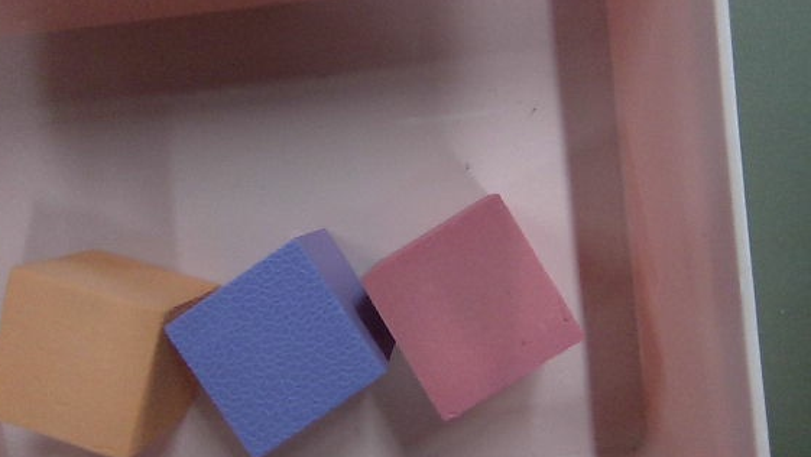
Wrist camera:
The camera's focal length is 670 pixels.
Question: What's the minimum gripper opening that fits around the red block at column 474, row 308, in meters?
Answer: 0.063 meters

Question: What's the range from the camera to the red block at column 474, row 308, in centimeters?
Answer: 25.2 centimeters

